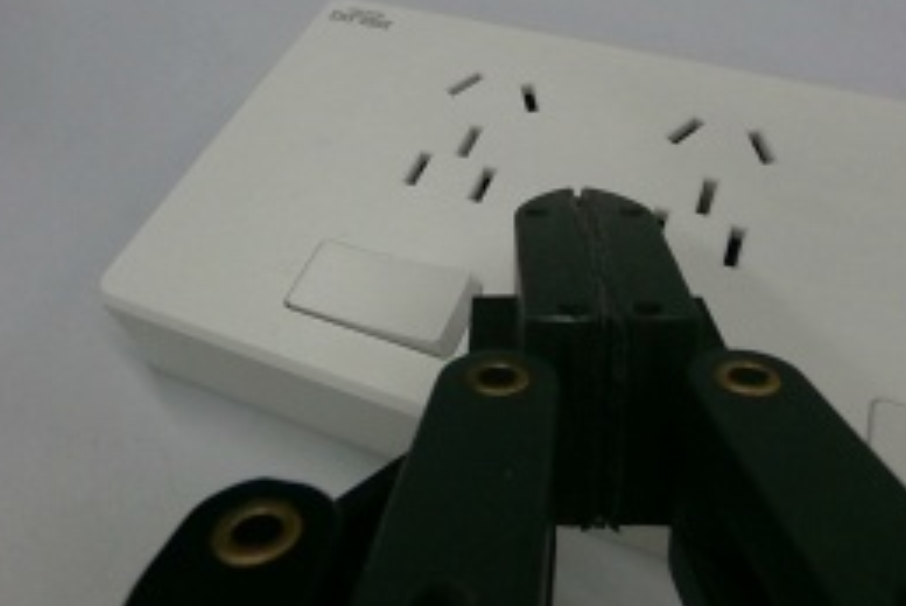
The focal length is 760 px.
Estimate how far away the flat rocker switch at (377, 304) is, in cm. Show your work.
True span ≈ 1.3 cm
Edge pixels: (368, 335), (393, 258)
Apparent span = √((393 - 368)² + (335 - 258)²) = 81 px
Depth = focal length · true span / apparent span = 760 · 1.3 / 81 = 12.2 cm
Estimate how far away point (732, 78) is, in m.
0.15
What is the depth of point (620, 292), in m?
0.08
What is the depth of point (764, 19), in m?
0.20
